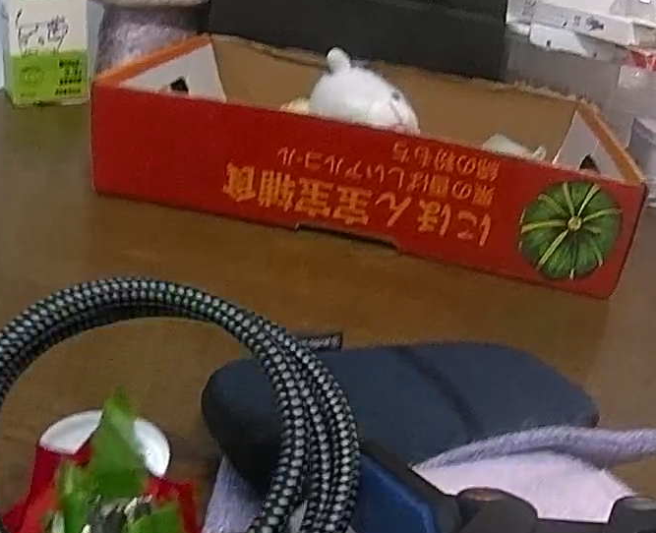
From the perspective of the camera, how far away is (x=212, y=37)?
606mm

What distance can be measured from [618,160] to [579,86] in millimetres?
192

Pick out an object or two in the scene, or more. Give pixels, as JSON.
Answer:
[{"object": "cable coil", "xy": [146, 458]}]

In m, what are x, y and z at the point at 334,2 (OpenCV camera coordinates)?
(0.013, -0.221, 0.592)

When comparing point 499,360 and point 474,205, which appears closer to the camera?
point 499,360

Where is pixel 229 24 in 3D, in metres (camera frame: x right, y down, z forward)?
(-0.079, -0.212, 0.612)

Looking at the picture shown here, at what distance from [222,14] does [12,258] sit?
1.143 feet

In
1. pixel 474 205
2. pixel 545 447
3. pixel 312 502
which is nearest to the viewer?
pixel 312 502

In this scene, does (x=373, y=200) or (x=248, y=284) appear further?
(x=373, y=200)

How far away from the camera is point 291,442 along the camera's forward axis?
0.133 meters

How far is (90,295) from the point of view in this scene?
0.146 metres

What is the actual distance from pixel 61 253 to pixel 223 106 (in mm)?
121

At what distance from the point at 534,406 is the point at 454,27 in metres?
0.424

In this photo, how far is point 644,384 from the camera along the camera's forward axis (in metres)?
0.332

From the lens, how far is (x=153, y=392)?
10.63 inches

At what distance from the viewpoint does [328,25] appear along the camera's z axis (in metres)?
0.601

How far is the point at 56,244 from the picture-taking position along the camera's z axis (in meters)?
0.370

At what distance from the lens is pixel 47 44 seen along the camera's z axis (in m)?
0.594
